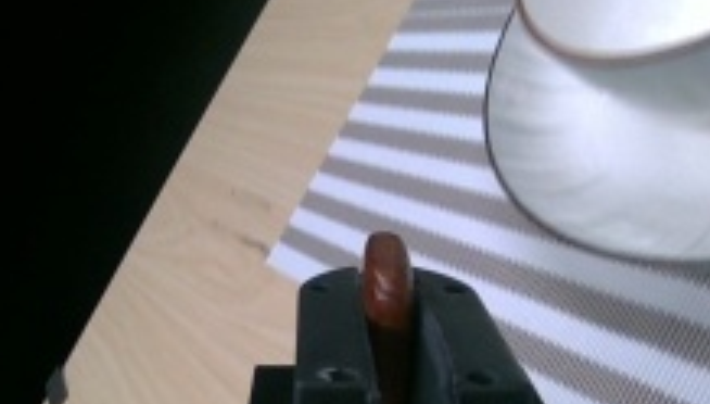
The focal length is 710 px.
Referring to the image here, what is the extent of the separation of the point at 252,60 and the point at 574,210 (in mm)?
361

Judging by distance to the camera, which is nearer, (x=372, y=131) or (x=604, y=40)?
(x=604, y=40)

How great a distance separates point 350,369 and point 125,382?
41.6cm

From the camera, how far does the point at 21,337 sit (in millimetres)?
950

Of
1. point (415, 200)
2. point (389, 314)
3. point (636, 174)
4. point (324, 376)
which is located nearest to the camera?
point (324, 376)

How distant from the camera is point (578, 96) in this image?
27.5cm

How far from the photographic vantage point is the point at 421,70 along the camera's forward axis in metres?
0.38

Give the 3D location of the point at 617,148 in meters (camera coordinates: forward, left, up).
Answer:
(0.255, -0.090, 0.018)

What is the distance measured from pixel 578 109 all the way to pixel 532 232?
0.05m

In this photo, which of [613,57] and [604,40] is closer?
[613,57]

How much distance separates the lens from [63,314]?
3.220ft

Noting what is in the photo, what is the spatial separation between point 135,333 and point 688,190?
0.37m

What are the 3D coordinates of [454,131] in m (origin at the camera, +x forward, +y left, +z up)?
(0.336, -0.045, 0.032)

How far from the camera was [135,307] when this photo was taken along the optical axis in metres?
0.50

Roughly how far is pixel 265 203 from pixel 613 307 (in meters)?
0.24

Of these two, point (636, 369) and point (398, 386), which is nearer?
point (398, 386)

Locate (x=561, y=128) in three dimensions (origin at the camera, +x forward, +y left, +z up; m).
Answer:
(0.270, -0.075, 0.026)

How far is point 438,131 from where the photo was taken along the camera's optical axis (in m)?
0.34

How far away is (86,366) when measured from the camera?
510 mm

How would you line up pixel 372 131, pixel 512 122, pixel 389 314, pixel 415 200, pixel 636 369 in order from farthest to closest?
1. pixel 372 131
2. pixel 415 200
3. pixel 512 122
4. pixel 636 369
5. pixel 389 314

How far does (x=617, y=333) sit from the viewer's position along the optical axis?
229 mm

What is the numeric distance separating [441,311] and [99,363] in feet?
1.51

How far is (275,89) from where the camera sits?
19.48 inches
